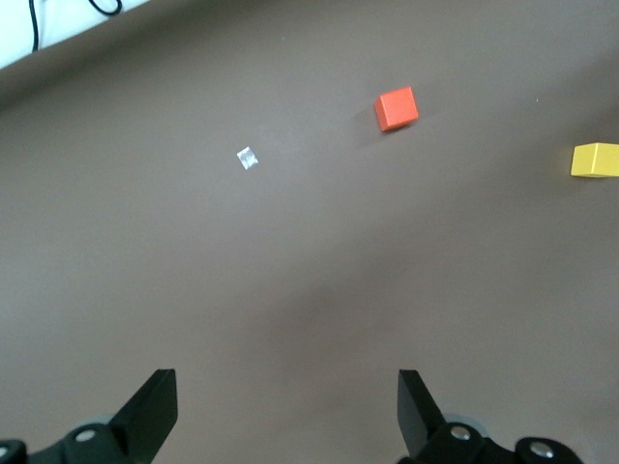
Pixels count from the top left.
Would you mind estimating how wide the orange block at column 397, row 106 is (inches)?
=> 2.3 inches
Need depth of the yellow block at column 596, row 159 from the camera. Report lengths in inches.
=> 23.1 inches
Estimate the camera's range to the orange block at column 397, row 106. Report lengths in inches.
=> 22.2 inches
